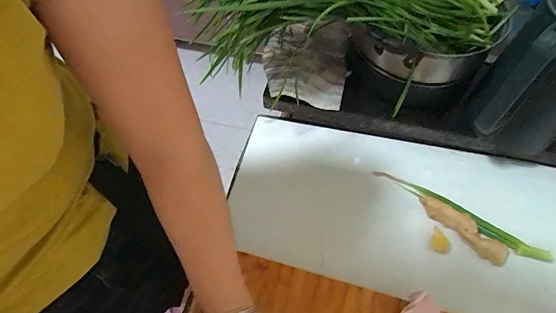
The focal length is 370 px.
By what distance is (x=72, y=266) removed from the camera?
39.5 cm

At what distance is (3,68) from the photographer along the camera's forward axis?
20.8cm

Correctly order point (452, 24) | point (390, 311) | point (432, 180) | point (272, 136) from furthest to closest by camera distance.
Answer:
point (272, 136)
point (432, 180)
point (452, 24)
point (390, 311)

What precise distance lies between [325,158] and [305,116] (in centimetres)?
9.2

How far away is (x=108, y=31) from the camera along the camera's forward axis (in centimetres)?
27.0

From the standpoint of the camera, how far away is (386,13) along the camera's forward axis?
0.481 metres

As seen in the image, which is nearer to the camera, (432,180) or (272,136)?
(432,180)

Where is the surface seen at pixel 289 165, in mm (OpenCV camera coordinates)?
(21, 15, 650)

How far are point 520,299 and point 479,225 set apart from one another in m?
0.113

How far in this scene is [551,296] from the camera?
1.607 ft

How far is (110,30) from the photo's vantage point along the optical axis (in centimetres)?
27.1

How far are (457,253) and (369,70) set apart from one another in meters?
0.324

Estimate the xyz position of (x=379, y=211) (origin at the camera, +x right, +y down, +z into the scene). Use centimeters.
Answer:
(16.5, 8.8, 58.3)

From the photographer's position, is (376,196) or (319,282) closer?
(319,282)

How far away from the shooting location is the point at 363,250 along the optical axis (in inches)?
21.66

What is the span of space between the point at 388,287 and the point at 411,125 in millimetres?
264

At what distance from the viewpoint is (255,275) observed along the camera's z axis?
0.514 meters

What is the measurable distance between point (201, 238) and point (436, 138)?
441mm

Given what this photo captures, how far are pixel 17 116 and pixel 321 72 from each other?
510 millimetres

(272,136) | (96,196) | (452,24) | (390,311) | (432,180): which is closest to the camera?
(96,196)

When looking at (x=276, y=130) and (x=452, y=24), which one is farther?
(x=276, y=130)

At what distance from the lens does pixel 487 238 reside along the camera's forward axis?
52.7cm

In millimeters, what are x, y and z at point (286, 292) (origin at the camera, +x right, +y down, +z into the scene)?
(12, 180, 489)
